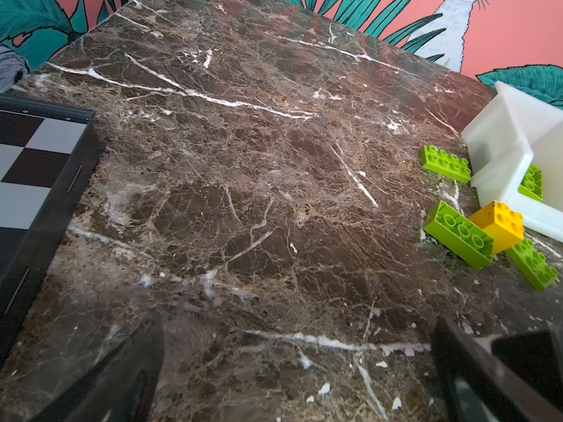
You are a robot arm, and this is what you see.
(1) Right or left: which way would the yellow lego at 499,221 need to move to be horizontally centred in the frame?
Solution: Left
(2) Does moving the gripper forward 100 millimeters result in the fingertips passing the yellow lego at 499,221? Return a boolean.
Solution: False
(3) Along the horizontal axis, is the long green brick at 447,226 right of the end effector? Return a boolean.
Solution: True
